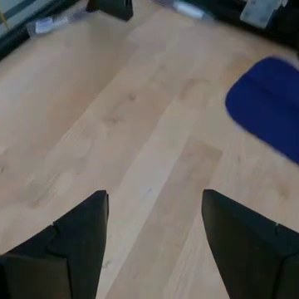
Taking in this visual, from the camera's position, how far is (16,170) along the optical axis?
0.983 feet

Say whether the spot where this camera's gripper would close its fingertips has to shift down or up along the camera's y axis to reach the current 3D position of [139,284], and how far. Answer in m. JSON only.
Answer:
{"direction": "down", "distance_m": 0.112}

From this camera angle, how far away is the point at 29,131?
330 millimetres

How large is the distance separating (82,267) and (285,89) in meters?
0.460

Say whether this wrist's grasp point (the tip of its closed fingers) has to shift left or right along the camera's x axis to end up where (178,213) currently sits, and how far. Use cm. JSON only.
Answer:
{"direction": "right", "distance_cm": 3.0}

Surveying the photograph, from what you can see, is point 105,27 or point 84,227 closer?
point 84,227

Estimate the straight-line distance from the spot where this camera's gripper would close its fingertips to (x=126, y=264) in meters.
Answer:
0.186

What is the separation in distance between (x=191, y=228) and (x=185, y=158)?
0.296 ft

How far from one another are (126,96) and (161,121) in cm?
6.4

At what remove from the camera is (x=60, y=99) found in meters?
0.365

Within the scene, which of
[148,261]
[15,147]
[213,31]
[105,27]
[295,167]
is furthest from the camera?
[213,31]

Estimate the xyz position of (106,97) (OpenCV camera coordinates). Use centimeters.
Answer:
(-6.2, -7.4, 38.1)

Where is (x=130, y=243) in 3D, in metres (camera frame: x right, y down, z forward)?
(-0.020, 0.099, 0.279)

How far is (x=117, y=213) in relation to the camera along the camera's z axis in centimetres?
29.4

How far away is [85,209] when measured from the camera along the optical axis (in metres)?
0.084

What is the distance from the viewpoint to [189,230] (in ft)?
0.976

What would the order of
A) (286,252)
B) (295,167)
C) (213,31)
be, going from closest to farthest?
(286,252)
(295,167)
(213,31)

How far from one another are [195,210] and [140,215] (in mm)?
64

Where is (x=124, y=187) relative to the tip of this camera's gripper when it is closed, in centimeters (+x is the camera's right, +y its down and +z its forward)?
(-3.0, 2.4, 20.2)

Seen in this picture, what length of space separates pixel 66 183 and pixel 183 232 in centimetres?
14.2

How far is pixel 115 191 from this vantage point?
1.008 feet

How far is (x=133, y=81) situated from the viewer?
40.5 cm

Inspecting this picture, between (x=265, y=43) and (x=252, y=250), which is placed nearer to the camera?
(x=252, y=250)

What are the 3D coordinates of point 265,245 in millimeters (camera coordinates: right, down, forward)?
(28, 23, 67)

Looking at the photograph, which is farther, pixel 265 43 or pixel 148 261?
pixel 265 43

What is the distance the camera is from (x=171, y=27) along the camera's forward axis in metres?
0.494

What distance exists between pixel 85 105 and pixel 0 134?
11.6cm
